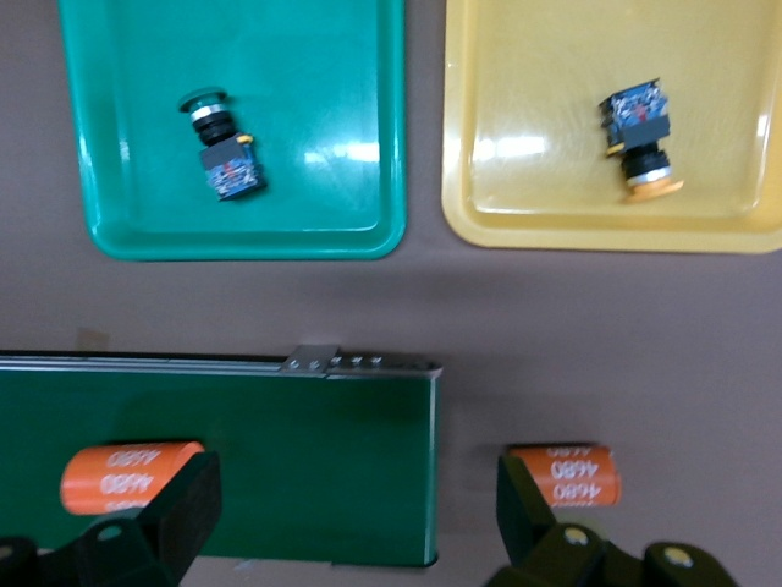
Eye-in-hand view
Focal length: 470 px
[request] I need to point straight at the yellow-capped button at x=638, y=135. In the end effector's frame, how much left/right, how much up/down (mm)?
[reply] right by 183 mm / up by 152 mm
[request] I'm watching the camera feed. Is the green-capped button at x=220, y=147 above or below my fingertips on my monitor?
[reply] above
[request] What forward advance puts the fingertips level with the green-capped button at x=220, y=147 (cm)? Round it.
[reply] 21 cm
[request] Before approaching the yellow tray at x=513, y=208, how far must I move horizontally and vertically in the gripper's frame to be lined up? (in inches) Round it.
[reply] right by 4 in / up by 4 in
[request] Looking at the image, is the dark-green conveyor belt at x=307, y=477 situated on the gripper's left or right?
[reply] left
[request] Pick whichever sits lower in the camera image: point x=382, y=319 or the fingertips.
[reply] the fingertips
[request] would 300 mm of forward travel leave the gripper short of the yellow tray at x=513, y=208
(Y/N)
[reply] N
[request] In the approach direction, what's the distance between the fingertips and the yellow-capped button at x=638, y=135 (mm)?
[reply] 181 mm
